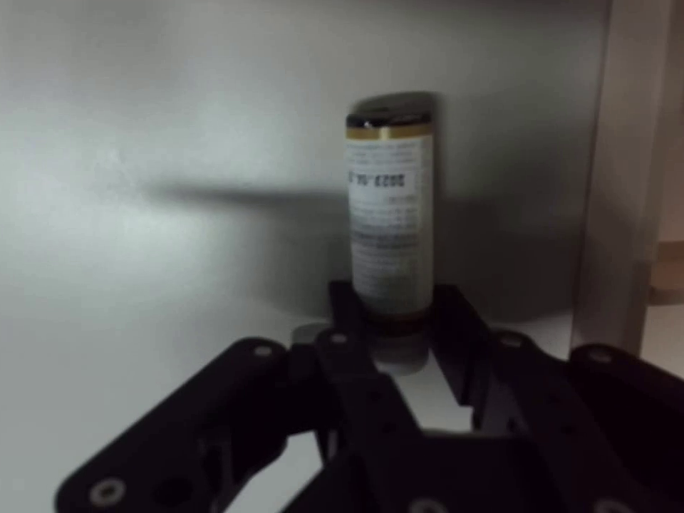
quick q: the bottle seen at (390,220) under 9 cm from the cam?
No
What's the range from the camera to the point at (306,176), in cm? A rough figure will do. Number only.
16
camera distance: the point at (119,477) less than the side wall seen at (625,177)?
Yes
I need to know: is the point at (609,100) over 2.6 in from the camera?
Yes
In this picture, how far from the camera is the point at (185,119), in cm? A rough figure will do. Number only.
15
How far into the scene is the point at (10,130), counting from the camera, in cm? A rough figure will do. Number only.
15
